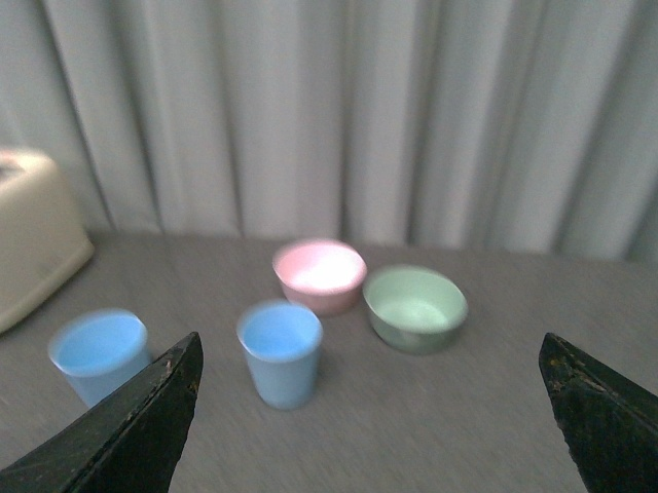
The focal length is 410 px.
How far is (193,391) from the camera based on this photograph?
0.093 m

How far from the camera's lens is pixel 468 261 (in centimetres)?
64.7

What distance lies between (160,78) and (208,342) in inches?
14.04

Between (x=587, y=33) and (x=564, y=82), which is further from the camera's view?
(x=564, y=82)

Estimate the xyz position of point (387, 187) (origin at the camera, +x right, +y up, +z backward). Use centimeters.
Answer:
(9.1, 10.1, -64.5)

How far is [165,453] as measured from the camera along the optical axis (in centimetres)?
8.2

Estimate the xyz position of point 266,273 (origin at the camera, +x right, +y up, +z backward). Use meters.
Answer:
(-0.093, -0.033, -0.610)

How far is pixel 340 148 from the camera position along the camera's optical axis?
0.626 meters

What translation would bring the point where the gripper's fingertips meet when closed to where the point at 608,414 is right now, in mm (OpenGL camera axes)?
(45, -9, 23)

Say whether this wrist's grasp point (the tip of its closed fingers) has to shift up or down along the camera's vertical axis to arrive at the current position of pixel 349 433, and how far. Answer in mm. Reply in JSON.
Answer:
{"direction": "down", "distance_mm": 150}

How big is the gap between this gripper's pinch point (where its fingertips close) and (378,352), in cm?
38.9

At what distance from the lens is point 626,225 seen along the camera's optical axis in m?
0.636

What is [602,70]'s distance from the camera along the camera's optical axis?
1.737ft

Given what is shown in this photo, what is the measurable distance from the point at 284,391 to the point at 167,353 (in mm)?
322

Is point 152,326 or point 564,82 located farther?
point 564,82

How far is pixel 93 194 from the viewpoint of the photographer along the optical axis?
0.682 metres

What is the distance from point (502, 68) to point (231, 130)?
392mm

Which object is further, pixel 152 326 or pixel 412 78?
pixel 412 78

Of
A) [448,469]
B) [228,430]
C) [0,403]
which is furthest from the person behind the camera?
[0,403]

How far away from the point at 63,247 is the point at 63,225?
0.100ft

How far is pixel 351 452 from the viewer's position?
14.54 inches

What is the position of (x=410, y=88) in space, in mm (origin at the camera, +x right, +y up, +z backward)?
(111, 223, -559)

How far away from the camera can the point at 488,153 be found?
0.616m

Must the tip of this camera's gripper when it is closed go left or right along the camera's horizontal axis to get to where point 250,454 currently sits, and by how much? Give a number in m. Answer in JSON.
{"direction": "left", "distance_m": 0.079}

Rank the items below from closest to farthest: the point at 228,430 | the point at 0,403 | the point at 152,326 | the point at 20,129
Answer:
the point at 228,430, the point at 0,403, the point at 152,326, the point at 20,129

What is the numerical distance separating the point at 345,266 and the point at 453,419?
256 millimetres
